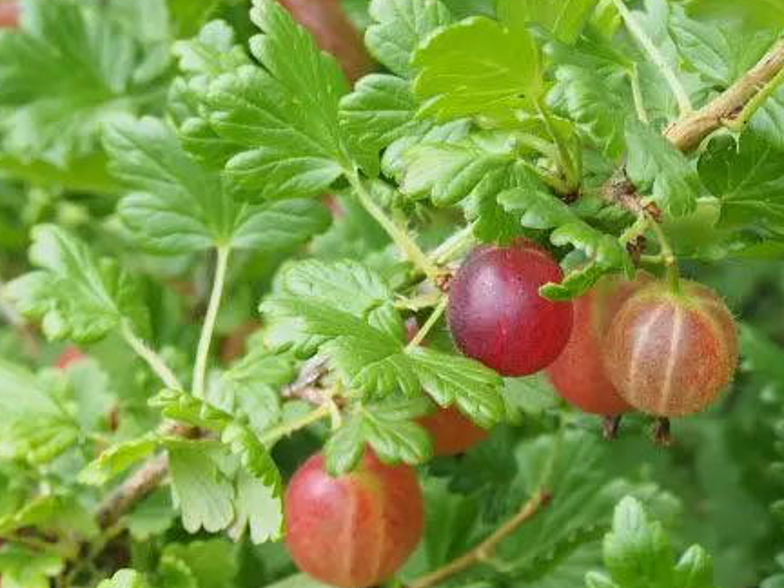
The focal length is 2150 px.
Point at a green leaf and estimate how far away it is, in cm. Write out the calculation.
Location: (371, 338)
Opposite edges: (274, 284), (503, 416)
Span in the image = √((503 − 274)² + (416 − 284)²) = 264 px
Actual span ≈ 3.0 cm
Depth = focal length × actual span / span in the image = 2150 × 3.0 / 264 = 24.4 cm
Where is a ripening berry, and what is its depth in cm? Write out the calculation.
Location: (590, 347)
Opposite edges: (578, 407), (610, 278)
Span in the image = √((610 − 578)² + (407 − 278)²) = 133 px
Actual span ≈ 1.6 cm
Depth = focal length × actual span / span in the image = 2150 × 1.6 / 133 = 25.9 cm
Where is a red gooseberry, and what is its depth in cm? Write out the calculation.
Location: (352, 521)
Opposite edges: (287, 534), (423, 507)
Span in the image = √((423 − 287)² + (534 − 507)²) = 139 px
Actual span ≈ 1.8 cm
Depth = focal length × actual span / span in the image = 2150 × 1.8 / 139 = 27.8 cm
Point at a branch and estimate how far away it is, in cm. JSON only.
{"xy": [739, 95], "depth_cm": 24.5}
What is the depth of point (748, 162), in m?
0.252
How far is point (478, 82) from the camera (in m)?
0.237
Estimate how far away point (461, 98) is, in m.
0.239
